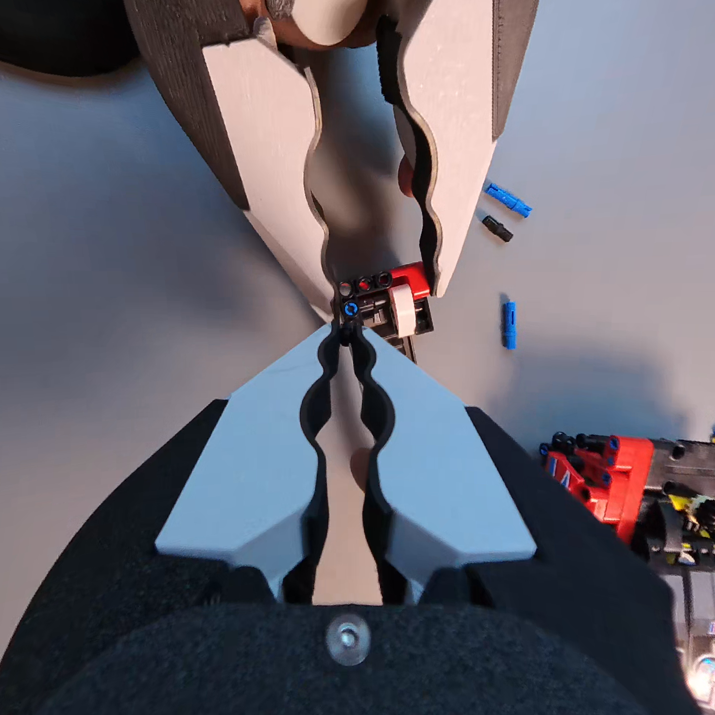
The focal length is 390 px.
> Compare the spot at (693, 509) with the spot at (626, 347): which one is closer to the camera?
The spot at (693, 509).
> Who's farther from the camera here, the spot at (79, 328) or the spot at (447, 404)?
The spot at (79, 328).
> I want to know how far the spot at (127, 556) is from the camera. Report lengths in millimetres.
61 mm.
